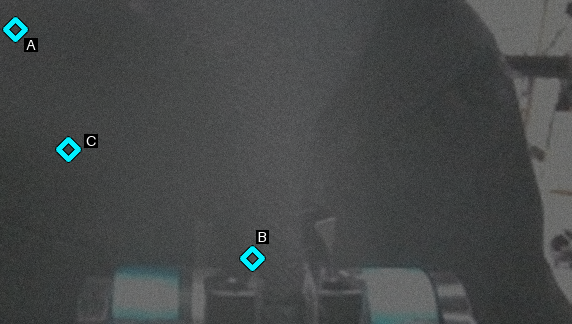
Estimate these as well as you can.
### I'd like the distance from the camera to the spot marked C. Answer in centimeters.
around 11.2cm

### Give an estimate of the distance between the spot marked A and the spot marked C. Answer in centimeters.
around 2.3cm

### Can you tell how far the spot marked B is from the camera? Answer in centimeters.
around 8.8cm

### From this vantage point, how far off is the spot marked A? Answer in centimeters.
around 10.4cm

